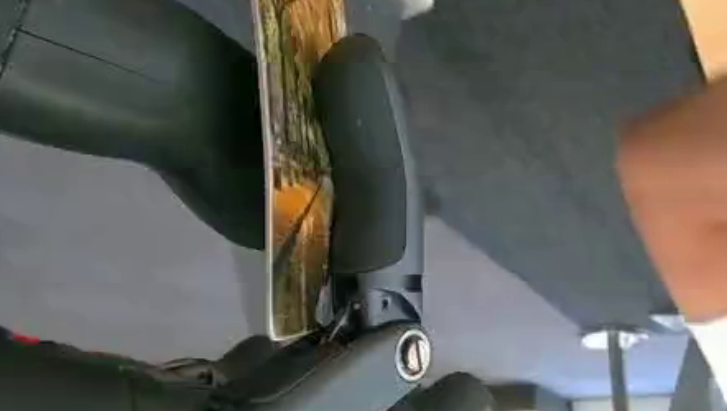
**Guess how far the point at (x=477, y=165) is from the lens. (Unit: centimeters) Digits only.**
227.9

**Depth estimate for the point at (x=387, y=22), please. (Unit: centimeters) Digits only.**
148.4

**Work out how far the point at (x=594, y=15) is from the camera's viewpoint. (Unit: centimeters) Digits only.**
158.7

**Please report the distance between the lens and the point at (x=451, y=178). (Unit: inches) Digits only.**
94.0

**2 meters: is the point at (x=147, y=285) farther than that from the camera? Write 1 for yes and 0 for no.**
1

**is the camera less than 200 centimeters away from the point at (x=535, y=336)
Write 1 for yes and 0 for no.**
0

